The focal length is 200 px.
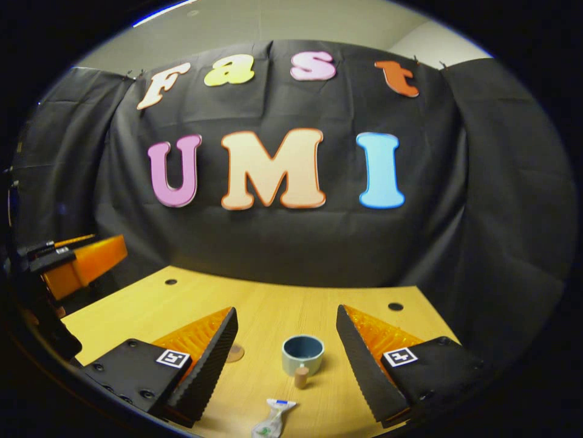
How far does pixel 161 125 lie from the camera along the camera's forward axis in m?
0.576

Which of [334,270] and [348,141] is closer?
[348,141]

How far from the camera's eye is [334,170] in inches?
23.53

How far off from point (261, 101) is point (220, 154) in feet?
0.818

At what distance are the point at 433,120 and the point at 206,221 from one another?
3.087 ft

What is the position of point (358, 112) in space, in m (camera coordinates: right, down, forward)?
(0.214, -0.385, 0.509)

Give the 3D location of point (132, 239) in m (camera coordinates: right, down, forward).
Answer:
(-0.717, 0.098, 0.657)

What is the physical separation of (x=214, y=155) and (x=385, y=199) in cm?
60.8

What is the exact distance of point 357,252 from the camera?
0.664 metres

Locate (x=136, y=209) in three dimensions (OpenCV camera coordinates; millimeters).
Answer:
(-688, -54, 666)

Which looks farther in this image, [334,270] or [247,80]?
[334,270]

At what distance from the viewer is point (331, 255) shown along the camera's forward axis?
26.60 inches

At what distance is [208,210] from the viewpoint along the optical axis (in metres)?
0.664

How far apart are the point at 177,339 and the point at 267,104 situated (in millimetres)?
684

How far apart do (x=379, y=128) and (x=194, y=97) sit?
0.682m

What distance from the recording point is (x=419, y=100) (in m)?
0.450

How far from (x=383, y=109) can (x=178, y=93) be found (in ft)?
2.547

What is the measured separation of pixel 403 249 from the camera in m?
0.645

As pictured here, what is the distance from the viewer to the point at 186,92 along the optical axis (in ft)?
1.714

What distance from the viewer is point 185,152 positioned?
0.601m

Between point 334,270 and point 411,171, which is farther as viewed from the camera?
point 334,270
